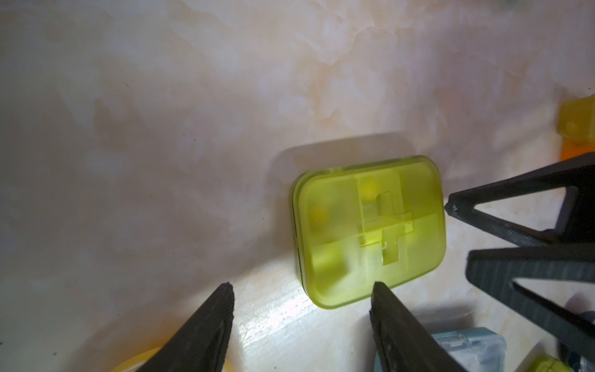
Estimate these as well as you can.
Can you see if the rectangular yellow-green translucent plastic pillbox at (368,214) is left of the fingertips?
nope
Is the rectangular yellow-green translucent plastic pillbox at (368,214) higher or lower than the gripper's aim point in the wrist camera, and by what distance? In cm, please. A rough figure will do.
2 up
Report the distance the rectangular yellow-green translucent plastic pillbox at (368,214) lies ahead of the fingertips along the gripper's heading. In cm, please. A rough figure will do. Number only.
4
